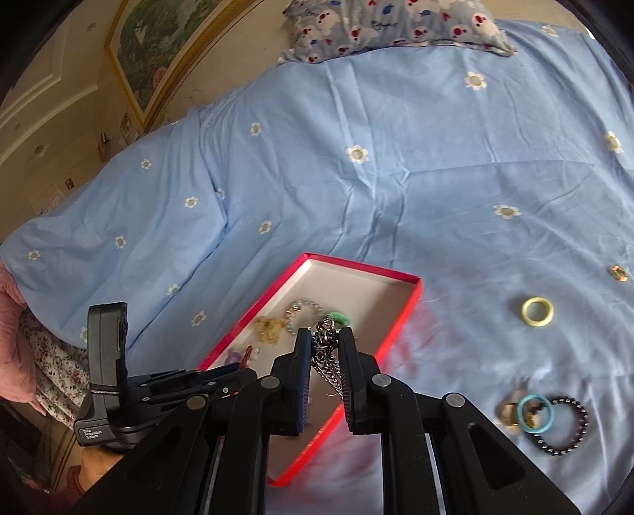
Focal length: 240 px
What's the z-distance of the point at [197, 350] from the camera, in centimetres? 41.5
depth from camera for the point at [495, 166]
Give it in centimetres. 34.0
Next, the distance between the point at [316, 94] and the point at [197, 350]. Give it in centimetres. 62.4
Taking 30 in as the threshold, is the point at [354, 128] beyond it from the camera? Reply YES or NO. NO
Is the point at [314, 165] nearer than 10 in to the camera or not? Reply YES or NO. NO
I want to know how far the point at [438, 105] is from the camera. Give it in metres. 0.375
